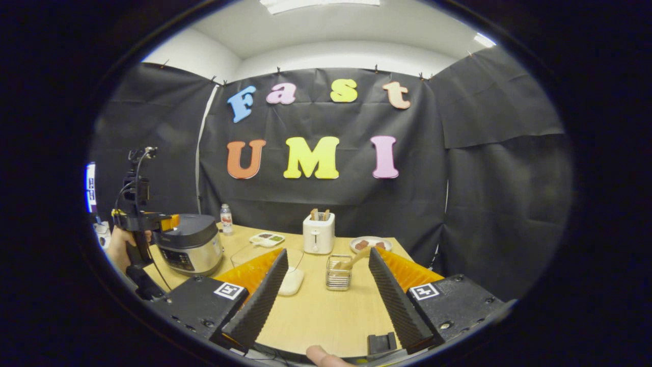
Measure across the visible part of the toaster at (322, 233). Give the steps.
Physical size ~ 13.0 cm
Endpoints: (303, 233), (334, 233)
Size in pixels = 334 - 303 = 31 px
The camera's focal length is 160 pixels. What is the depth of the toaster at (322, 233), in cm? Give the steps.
Depth = focal length * physical size / size in pixels = 160 * 13.0 / 31 = 67.1 cm
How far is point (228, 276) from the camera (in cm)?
7.8
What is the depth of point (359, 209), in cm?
94.5
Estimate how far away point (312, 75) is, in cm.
98.3
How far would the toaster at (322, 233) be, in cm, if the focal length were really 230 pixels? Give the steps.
Depth = focal length * physical size / size in pixels = 230 * 13.0 / 31 = 96.5 cm
